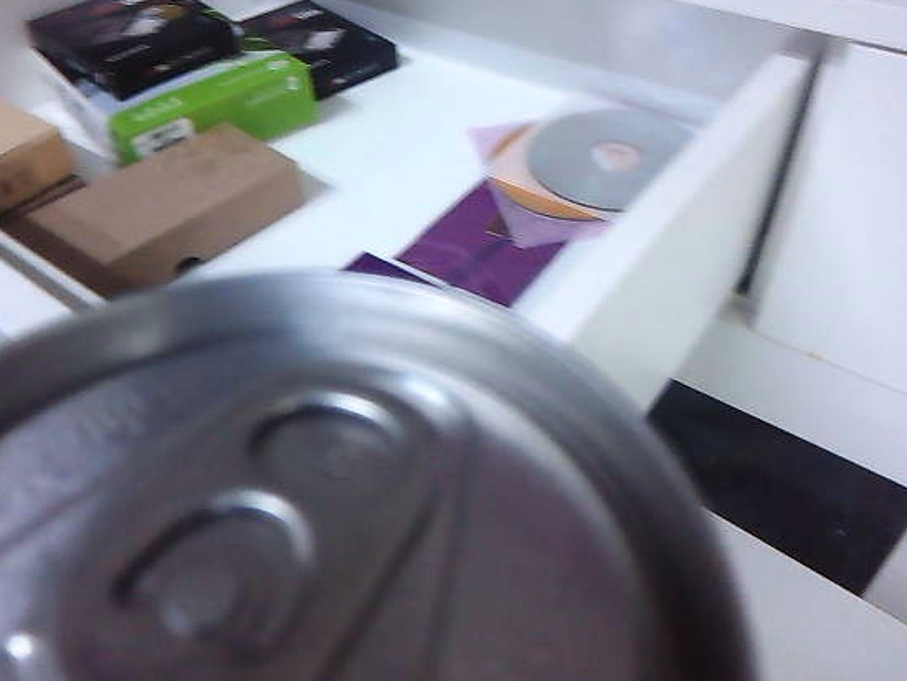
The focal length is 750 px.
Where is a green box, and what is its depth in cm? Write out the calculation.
Position in the image: (263, 95)
Endpoints: (116, 151), (309, 76)
Size in the image = √((309 - 116)² + (151 - 76)²) = 207 px
Real size ≈ 14.7 cm
Depth = focal length · real size / size in the image = 750 · 14.7 / 207 = 53.3 cm
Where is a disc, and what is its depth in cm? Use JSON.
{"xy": [593, 159], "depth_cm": 51.3}
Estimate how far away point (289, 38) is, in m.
0.64
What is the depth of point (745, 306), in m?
0.47
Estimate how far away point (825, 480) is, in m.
0.51
